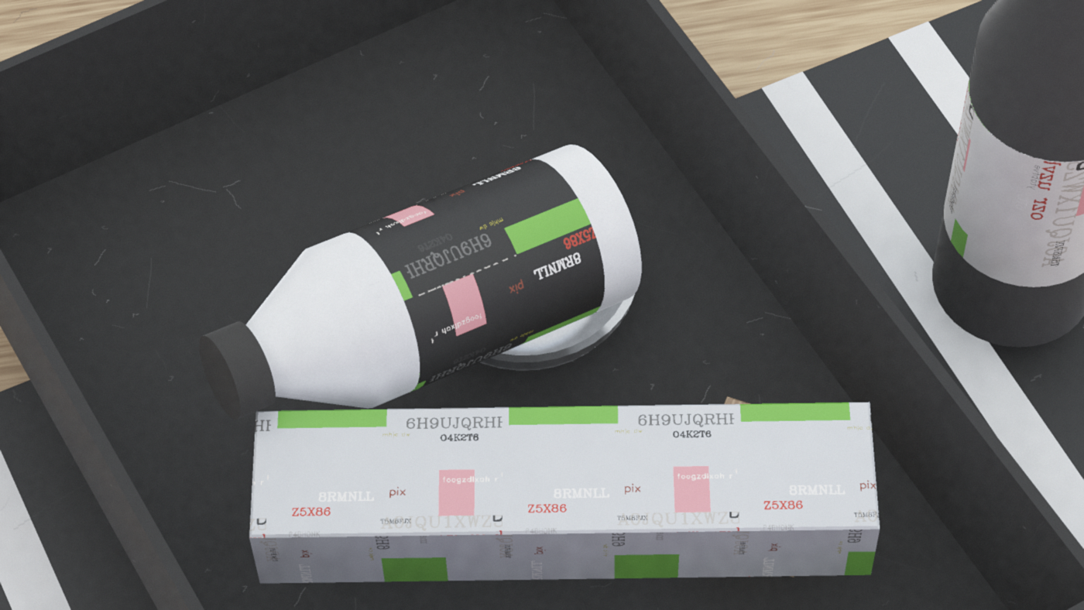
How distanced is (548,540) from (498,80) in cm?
25.4

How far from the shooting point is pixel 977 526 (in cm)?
95.7

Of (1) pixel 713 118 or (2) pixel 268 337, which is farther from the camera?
(1) pixel 713 118

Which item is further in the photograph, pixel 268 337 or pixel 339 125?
pixel 339 125

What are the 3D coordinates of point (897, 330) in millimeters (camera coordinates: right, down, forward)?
(121, 9, 947)

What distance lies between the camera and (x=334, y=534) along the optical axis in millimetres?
901

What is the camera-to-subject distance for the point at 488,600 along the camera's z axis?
96.9 cm

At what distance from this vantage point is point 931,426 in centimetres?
95.6

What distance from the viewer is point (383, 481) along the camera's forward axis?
2.988ft

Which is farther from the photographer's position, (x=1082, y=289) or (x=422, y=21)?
(x=422, y=21)

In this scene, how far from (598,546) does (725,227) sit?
187 millimetres

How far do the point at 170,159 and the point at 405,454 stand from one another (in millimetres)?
216

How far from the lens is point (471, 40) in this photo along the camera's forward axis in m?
1.11

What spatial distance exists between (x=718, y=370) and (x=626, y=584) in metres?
0.10

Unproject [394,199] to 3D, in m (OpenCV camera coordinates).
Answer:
(-0.056, -0.040, 1.064)

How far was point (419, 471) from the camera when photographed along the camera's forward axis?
0.91 m

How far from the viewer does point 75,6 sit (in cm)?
112.2
